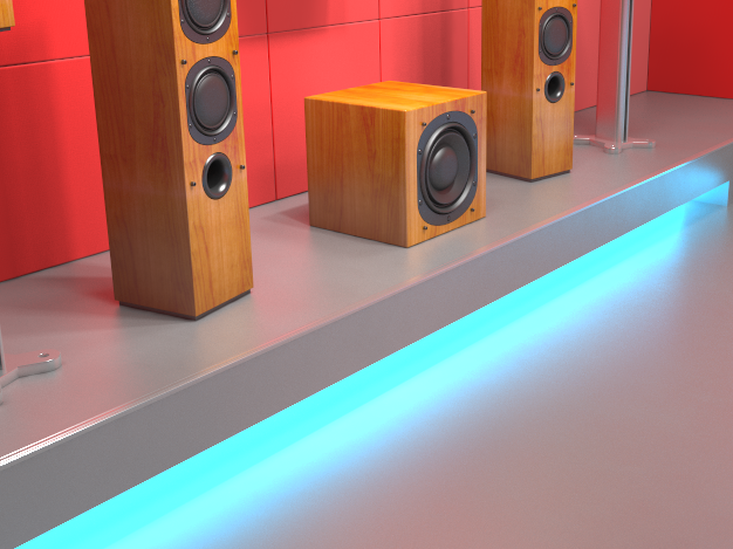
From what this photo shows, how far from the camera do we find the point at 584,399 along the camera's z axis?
2.39 meters

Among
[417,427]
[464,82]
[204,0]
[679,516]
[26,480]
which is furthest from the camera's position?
[464,82]

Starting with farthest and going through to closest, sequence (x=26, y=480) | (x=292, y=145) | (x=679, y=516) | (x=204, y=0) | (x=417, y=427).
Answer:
(x=292, y=145), (x=417, y=427), (x=204, y=0), (x=679, y=516), (x=26, y=480)

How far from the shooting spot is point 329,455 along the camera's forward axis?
7.17ft

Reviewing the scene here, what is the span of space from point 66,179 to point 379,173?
0.77 metres

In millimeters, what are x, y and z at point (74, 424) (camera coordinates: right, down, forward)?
(-494, 253, 1814)

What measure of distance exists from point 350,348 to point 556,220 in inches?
34.5

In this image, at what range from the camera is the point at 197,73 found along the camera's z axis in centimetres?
212

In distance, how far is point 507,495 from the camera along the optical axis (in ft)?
6.60

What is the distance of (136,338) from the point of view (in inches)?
85.2

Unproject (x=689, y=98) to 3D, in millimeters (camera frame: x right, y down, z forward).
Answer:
(1494, -813, 4694)

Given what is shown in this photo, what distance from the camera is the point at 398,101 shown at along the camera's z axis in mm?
2691

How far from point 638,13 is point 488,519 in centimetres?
340

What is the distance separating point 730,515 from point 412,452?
64 centimetres

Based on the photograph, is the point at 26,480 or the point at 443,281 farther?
the point at 443,281

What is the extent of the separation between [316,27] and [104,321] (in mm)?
1288

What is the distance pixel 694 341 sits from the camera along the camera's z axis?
2680mm

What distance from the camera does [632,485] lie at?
6.65 feet

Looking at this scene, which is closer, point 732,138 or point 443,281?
point 443,281

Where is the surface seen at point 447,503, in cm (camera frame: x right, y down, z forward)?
(16, 44, 199)

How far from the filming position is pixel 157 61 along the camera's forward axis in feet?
6.83

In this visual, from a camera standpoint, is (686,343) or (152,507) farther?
(686,343)

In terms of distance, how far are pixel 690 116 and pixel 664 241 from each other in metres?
1.04
